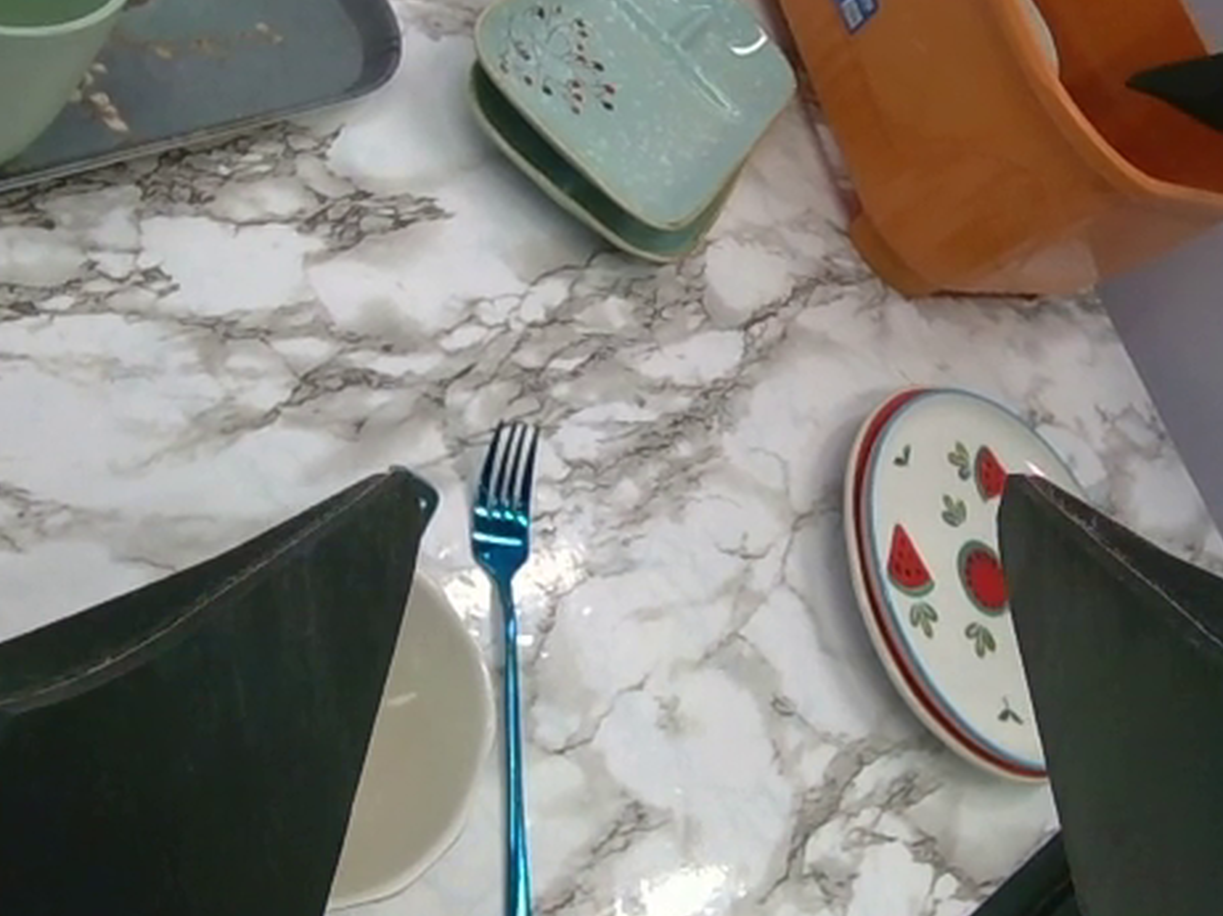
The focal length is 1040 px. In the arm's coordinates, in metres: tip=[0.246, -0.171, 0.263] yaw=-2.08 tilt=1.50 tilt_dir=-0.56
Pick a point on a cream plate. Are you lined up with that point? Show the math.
Cream plate: at (430, 747)
Where the gripper would land, going straight down: (229, 802)
Offset right in the picture ≈ 0.022 m
Offset up in the picture ≈ 0.000 m
Picture right, in the arm's axes = (cos(yaw), sin(yaw)) = (cos(-2.08), sin(-2.08)) = (-0.487, -0.873)
Picture up, in the arm's axes = (-sin(yaw), cos(yaw)) = (0.873, -0.487)
Move = offset right × picture right + offset up × picture up = 0.022 × (-0.487, -0.873) + 0.000 × (0.873, -0.487) = (-0.011, -0.019) m
Target = tip + move = (0.246, -0.171) + (-0.011, -0.019) = (0.235, -0.190) m
Distance to move = √((-0.011)² + (-0.019)²) = 0.022 m
Lined up (within 0.02 m)? 0.022 ≥ 0.02, so no
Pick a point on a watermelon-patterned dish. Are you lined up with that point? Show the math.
Watermelon-patterned dish: at (935, 456)
Where the gripper would land, going straight down: (229, 802)
Offset right in the picture ≈ 0.308 m
Offset up in the picture ≈ 0.216 m
Picture right, in the arm's axes = (cos(yaw), sin(yaw)) = (cos(-2.08), sin(-2.08)) = (-0.487, -0.873)
Picture up, in the arm's axes = (-sin(yaw), cos(yaw)) = (0.873, -0.487)
Move = offset right × picture right + offset up × picture up = 0.308 × (-0.487, -0.873) + 0.216 × (0.873, -0.487) = (0.039, -0.374) m
Target = tip + move = (0.246, -0.171) + (0.039, -0.374) = (0.285, -0.545) m
Distance to move = √(0.039² + (-0.374)²) = 0.376 m
Lined up (within 0.02 m)? 0.376 ≥ 0.02, so no
